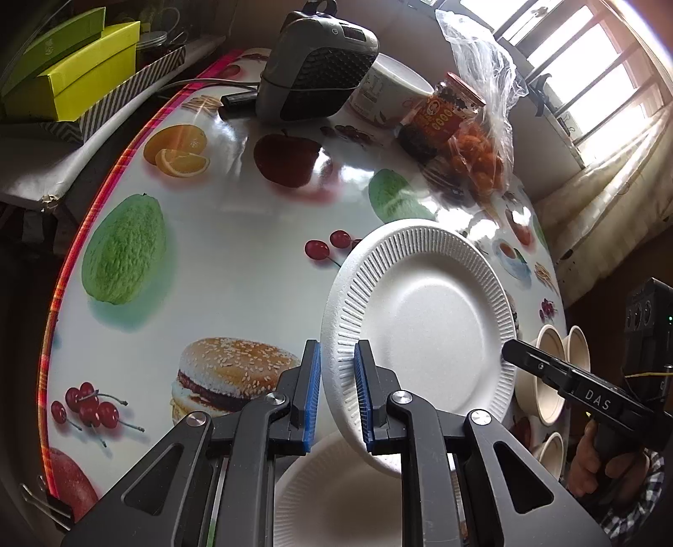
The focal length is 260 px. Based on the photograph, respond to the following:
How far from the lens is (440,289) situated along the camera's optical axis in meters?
0.173

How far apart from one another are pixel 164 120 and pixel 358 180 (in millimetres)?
228

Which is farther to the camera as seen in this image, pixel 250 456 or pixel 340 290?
pixel 340 290

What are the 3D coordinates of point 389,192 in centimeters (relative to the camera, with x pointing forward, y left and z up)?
(27.4, -6.1, 10.2)

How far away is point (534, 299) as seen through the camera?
34.8 cm

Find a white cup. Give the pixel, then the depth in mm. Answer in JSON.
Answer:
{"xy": [390, 92], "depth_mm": 269}

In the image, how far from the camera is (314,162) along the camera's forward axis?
0.805 feet

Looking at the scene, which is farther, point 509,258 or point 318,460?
point 509,258

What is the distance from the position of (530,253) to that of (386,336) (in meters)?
0.439

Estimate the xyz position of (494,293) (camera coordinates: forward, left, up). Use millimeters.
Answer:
(183, -130, -8)

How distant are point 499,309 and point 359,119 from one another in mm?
305

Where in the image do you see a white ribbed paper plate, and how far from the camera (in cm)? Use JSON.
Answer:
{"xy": [425, 319], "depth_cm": 15.9}

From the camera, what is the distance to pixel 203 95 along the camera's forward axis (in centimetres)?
22.2

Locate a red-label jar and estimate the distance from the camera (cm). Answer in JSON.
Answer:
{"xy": [442, 113], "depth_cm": 25.9}

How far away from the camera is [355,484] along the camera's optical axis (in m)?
0.148

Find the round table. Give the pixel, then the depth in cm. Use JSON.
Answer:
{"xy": [236, 235], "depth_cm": 18.6}

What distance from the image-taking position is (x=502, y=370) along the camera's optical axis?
0.537 feet

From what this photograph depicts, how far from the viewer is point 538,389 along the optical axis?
0.859 feet

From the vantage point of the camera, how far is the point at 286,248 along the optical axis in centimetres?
19.9

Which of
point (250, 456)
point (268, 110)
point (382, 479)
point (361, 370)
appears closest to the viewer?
point (250, 456)

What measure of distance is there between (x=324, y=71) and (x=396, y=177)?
15.4 cm

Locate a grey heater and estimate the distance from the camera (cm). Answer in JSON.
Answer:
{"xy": [316, 63], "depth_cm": 16.8}
